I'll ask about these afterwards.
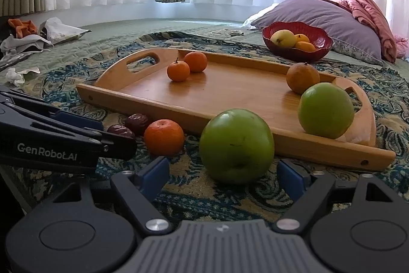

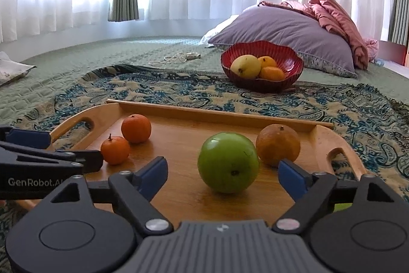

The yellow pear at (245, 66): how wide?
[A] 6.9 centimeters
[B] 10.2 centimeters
A
